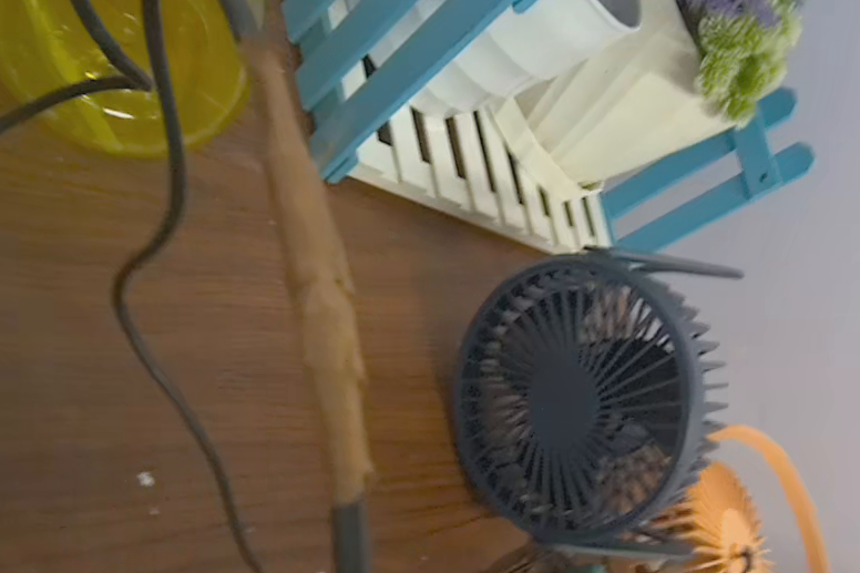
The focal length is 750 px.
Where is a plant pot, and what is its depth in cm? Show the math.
Location: (624, 106)
Endpoints: (532, 131), (698, 50)
Size in the image = √((698 − 532)² + (131 − 50)²) = 185 px
Real size ≈ 11.7 cm
Depth = focal length × real size / size in the image = 750 × 11.7 / 185 = 47.4 cm
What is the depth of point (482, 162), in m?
0.481
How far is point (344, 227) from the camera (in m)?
0.398
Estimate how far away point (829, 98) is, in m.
0.612
